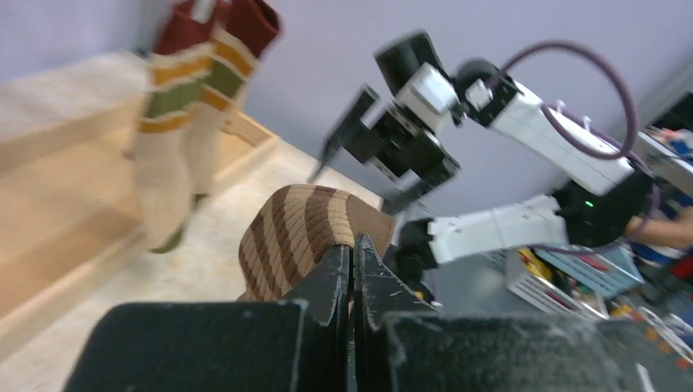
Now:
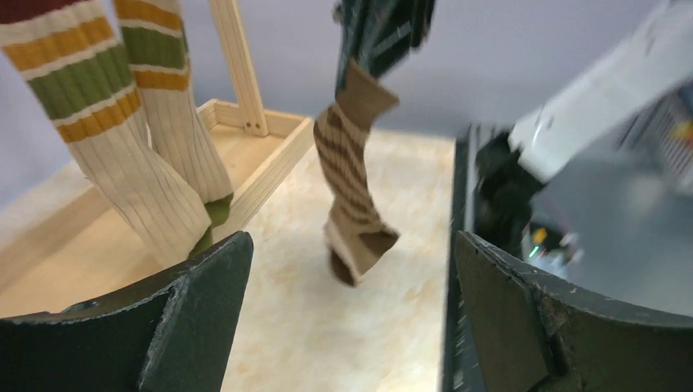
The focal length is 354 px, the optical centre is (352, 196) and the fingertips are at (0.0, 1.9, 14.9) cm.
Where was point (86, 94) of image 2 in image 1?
[172, 105]
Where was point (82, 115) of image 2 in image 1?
[161, 118]
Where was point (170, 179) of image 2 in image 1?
[182, 175]
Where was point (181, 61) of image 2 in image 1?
[234, 94]
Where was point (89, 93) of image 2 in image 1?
[174, 104]
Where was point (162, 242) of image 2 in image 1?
[159, 222]
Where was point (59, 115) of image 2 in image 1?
[148, 115]
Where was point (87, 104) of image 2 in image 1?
[167, 111]
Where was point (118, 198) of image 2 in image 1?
[146, 179]
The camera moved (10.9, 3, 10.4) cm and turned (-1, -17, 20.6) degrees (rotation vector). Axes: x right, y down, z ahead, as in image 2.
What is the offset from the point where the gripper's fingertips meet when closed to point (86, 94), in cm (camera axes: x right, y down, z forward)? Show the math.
In image 1: (172, 105)
Lens distortion: small
Without the rotation = (172, 105) rotated by (1, 17, -20.6) degrees = (269, 153)
Parallax in x = 269 - 86 = 183 px
Pixels from centre = 269 - 352 = -83 px
Depth = (focal length * move right - pixels from centre * move ahead) / parallax = (354 * 10.9 - (-83) * 10.4) / 183 = (3858.6 - (-863.2)) / 183 = 4721.8 / 183 = 25.8 cm
Right of the camera ~ -19.7 cm
Down from the camera ~ -7.5 cm
From the fingertips = (right, down, depth) - fingertips = (-19.7, -7.5, 25.8) - (0.0, 1.9, 14.9) = (-19.7, -9.4, 10.9) cm
Between the fingers? no
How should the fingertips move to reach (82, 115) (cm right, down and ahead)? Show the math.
In image 1: (161, 118)
Lens distortion: small
Without the rotation = (161, 118) rotated by (1, 17, -20.6) degrees = (265, 168)
Parallax in x = 265 - 82 = 183 px
Pixels from centre = 265 - 352 = -87 px
Depth = (focal length * move right - pixels from centre * move ahead) / parallax = (354 * 10.9 - (-87) * 10.4) / 183 = (3858.6 - (-904.8)) / 183 = 4763.4 / 183 = 26.0 cm
Right of the camera ~ -20.1 cm
Down from the camera ~ -6.0 cm
From the fingertips = (right, down, depth) - fingertips = (-20.1, -6.0, 26.0) - (0.0, 1.9, 14.9) = (-20.1, -7.9, 11.1) cm
Between the fingers? no
